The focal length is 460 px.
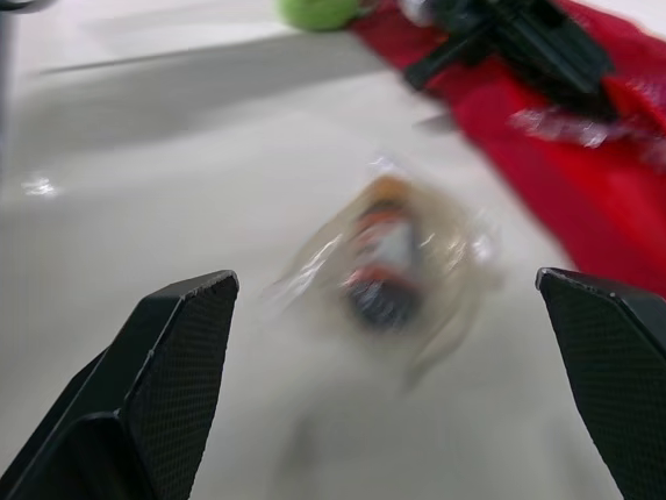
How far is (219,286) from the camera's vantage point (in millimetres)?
92

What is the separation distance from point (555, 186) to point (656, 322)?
0.482 feet

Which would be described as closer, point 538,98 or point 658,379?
point 658,379

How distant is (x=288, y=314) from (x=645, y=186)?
164 mm

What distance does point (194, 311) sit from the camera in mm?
77

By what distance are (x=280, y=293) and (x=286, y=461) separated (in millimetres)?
60

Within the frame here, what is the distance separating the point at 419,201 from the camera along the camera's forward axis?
18.7 centimetres

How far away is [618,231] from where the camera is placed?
0.179 metres

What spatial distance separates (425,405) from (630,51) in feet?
0.794

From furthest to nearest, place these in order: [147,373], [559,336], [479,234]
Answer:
[479,234] → [559,336] → [147,373]

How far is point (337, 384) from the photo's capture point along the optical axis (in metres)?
0.141

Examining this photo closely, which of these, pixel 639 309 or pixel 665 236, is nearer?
pixel 639 309

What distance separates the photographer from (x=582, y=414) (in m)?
0.084

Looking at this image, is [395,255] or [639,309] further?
[395,255]

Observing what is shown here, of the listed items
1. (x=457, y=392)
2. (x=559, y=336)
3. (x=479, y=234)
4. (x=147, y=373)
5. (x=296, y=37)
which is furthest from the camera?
(x=296, y=37)

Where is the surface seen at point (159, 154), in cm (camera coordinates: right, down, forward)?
(-8.6, -4.7, 22.4)

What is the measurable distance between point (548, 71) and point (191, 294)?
0.219 m

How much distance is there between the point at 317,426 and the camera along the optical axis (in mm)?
131

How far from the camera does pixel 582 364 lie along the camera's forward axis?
84 millimetres

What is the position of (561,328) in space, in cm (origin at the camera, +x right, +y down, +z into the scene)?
(4.7, 1.6, 9.2)

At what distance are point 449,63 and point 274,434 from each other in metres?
0.210

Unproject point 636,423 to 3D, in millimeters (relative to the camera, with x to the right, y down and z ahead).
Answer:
(47, 27, 68)

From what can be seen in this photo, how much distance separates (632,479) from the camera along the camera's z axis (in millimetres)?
69
